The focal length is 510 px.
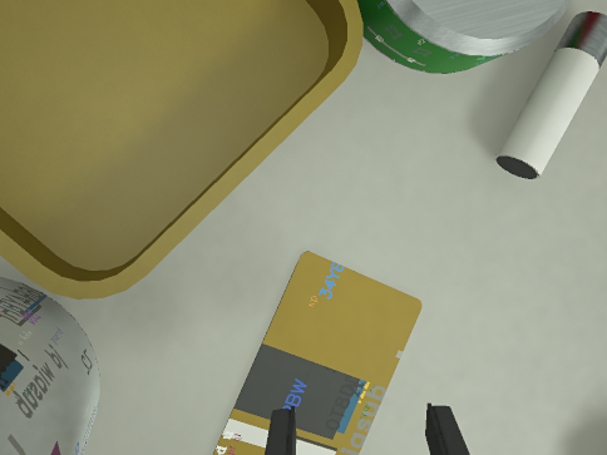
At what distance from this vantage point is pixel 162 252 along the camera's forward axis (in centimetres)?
15.1

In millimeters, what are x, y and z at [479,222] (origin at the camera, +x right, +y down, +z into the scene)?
(71, -2, 203)

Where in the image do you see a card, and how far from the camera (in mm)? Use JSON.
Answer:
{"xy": [321, 372], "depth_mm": 190}

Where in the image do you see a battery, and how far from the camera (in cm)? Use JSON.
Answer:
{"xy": [557, 94], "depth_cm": 18.8}

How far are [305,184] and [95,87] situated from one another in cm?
7.5

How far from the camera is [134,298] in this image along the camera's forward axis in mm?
172

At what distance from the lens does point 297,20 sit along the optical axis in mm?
176

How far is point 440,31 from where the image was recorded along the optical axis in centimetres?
15.6

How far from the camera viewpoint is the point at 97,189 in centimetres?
16.3

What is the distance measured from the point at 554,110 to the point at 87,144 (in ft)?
0.537

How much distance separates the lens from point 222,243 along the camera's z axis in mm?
178

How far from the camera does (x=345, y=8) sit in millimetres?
159

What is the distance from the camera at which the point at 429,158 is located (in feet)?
0.640

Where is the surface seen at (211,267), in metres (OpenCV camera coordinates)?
(-0.032, 0.014, 0.177)

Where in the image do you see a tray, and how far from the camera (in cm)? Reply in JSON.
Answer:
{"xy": [114, 87], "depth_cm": 16.3}

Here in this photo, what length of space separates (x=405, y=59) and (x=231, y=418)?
0.142 meters

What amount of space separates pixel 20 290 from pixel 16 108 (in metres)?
0.054
